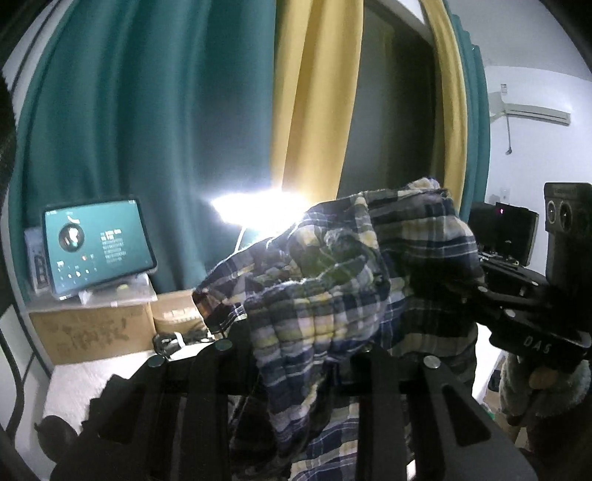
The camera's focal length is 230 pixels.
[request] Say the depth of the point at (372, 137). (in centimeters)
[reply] around 72.8 centimeters
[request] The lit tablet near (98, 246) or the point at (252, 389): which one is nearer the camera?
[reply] the point at (252, 389)
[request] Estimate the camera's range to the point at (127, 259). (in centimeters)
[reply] around 35.2 centimeters
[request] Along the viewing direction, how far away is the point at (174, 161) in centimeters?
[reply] around 39.6 centimeters
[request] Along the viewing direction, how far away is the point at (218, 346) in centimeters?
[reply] around 7.9 centimeters
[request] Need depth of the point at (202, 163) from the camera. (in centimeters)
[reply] around 44.4 centimeters
